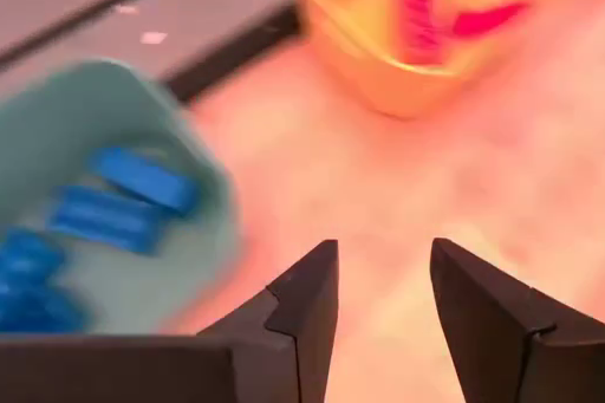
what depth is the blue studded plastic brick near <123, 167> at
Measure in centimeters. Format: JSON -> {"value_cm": 24.7}
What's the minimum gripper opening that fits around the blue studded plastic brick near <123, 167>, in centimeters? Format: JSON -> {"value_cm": 2.2}
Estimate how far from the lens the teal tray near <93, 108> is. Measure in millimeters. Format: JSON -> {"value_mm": 226}
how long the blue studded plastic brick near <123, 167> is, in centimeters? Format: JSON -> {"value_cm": 7.3}
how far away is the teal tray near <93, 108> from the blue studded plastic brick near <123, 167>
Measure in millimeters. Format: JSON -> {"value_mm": 40}
